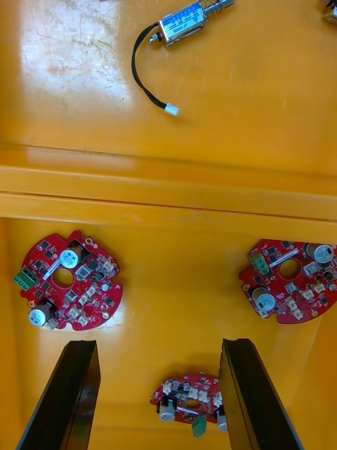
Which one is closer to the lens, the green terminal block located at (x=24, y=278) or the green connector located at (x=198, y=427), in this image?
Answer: The green terminal block is closer.
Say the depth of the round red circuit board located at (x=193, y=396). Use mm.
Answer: 280 millimetres.
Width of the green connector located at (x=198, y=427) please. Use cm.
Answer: About 1.5 centimetres.
